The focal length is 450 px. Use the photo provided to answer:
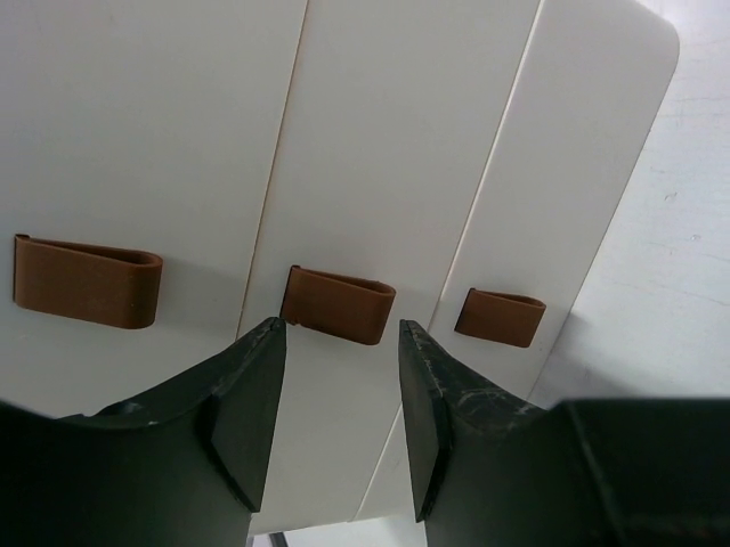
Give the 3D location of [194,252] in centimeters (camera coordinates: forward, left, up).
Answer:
(13.5, 4.9, 0.8)

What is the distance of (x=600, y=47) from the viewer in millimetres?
163

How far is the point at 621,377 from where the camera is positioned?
0.611 ft

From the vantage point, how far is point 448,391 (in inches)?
3.35

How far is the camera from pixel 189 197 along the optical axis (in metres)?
0.13

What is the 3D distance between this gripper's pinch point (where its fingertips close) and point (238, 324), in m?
0.03

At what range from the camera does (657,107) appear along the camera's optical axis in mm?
183

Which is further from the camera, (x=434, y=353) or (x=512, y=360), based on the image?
(x=512, y=360)

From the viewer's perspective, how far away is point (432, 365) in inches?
3.96

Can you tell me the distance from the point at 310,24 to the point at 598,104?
11.7cm

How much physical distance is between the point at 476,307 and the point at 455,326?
12 millimetres

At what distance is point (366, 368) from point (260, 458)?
70mm

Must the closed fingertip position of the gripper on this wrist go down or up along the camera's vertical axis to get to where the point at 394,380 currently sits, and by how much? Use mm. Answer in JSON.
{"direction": "down", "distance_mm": 26}

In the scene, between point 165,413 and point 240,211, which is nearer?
point 165,413

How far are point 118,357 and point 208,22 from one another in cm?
10.1

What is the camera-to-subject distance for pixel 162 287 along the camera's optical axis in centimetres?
13.6

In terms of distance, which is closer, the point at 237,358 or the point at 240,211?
the point at 237,358

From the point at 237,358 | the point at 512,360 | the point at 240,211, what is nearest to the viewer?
the point at 237,358

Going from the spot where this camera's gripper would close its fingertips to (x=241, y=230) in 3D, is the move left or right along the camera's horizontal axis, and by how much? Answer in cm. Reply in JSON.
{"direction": "left", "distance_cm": 3.0}

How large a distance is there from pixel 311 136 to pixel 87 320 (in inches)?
3.28

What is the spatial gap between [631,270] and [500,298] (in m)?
0.06

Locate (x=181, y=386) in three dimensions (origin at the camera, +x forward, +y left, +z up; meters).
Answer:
(0.088, 0.034, -0.021)

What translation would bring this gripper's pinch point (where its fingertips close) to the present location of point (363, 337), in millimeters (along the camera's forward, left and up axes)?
(8, -8, -4)

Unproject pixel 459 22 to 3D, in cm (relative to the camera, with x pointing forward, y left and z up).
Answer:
(14.0, -3.2, 8.0)

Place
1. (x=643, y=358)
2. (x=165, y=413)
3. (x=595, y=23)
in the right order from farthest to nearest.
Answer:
(x=643, y=358) → (x=595, y=23) → (x=165, y=413)

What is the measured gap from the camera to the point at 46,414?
141 mm

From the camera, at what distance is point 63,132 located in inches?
4.42
